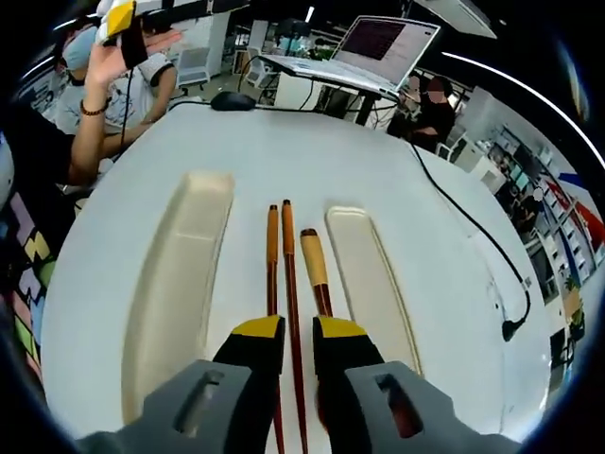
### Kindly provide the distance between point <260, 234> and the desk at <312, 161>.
approx. 147 mm

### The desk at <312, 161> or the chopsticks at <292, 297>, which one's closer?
the chopsticks

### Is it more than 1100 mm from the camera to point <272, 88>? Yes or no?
yes

